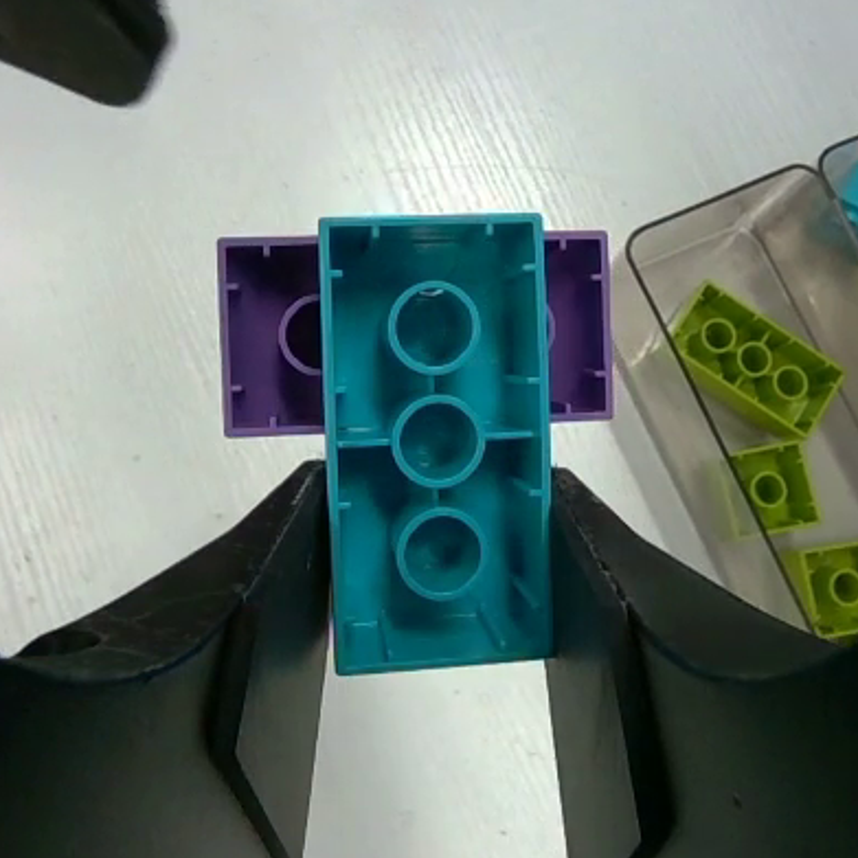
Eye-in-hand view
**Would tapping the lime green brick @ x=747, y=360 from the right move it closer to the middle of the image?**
yes

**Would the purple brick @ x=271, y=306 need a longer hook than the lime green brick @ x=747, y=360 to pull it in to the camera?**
no

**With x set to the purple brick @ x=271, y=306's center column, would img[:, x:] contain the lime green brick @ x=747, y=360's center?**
yes

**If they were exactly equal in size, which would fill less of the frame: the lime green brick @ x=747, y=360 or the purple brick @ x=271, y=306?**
the lime green brick

